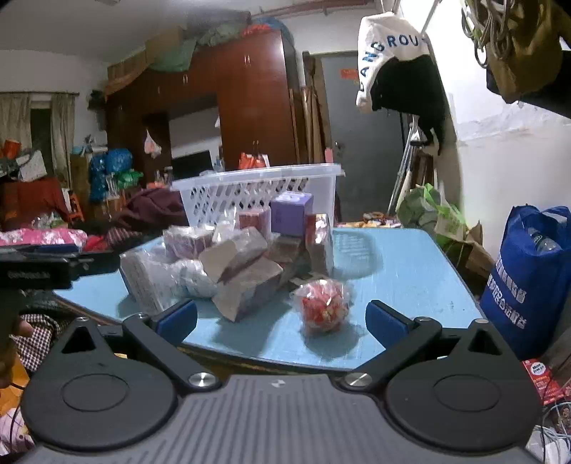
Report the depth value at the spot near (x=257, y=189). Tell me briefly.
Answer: Around 0.39 metres.
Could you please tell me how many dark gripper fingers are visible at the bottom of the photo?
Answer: Two
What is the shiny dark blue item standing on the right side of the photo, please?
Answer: A blue bag
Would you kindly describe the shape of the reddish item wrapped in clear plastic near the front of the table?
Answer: It is roughly round, like a ball.
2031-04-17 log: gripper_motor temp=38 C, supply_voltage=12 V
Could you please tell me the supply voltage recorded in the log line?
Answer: 12 V
